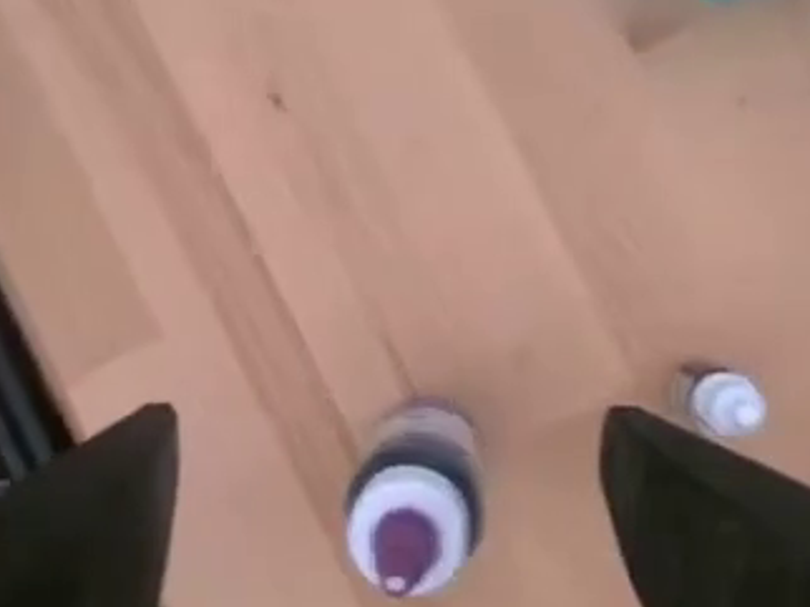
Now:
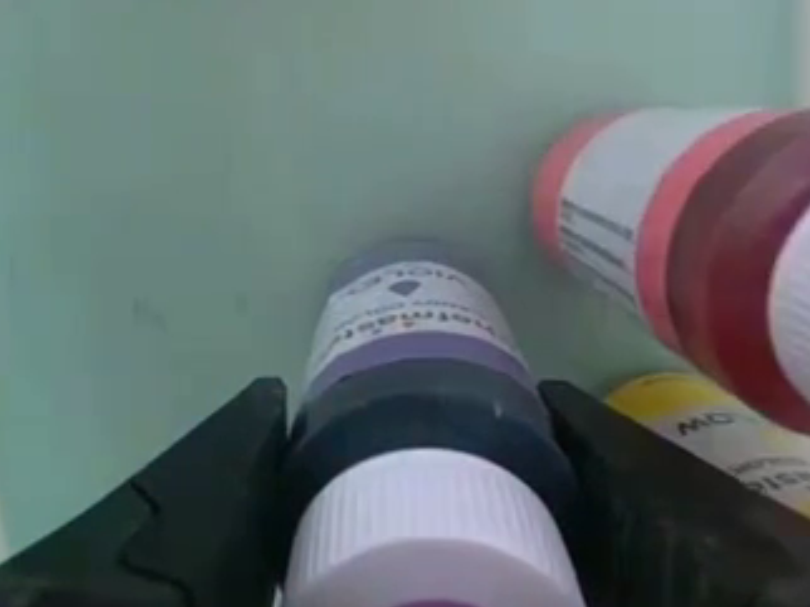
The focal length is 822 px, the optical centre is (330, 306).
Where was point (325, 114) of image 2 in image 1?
out of view
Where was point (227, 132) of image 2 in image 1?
out of view
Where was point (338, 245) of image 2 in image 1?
out of view
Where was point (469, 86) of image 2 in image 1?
out of view
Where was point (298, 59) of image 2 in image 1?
out of view
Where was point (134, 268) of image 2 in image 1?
out of view
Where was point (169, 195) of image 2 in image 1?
out of view
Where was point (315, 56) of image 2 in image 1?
out of view
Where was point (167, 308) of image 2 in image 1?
out of view
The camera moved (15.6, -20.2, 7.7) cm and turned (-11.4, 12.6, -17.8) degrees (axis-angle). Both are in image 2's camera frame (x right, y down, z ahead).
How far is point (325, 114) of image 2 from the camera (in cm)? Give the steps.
In image 1: out of view, so can't triangulate
Estimated depth: about 15.5 cm
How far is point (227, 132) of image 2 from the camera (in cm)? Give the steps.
In image 1: out of view, so can't triangulate
Estimated depth: about 15.6 cm
